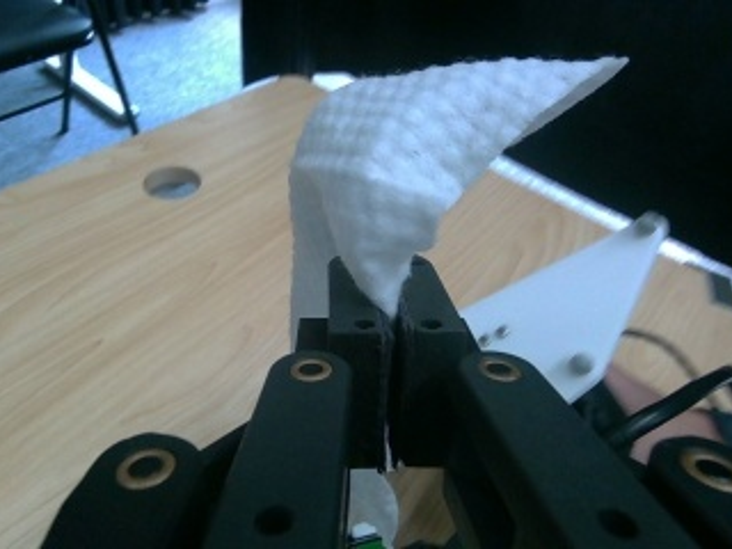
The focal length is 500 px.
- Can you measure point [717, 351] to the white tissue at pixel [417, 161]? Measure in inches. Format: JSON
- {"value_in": 15.6}
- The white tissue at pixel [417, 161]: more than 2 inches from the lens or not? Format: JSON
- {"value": true}
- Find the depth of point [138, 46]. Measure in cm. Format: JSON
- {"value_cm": 191.7}
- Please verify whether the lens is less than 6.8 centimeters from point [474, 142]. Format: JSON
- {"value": false}
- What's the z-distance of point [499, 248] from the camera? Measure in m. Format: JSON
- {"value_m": 0.430}
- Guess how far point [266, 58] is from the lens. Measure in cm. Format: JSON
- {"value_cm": 134.1}
